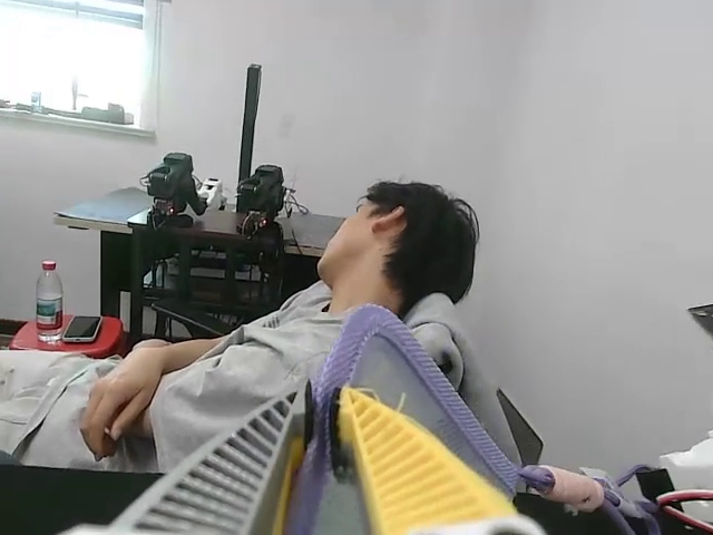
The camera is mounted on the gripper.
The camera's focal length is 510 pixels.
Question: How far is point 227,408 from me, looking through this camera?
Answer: Approximately 60.4 centimeters.

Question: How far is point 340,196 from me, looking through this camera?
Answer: Approximately 241.1 centimeters.

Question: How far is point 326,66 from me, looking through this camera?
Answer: Approximately 226.6 centimeters.

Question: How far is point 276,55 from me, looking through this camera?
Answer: Approximately 224.6 centimeters.

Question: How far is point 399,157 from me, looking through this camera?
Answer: Approximately 238.0 centimeters.

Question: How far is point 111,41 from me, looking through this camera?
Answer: Approximately 222.5 centimeters.

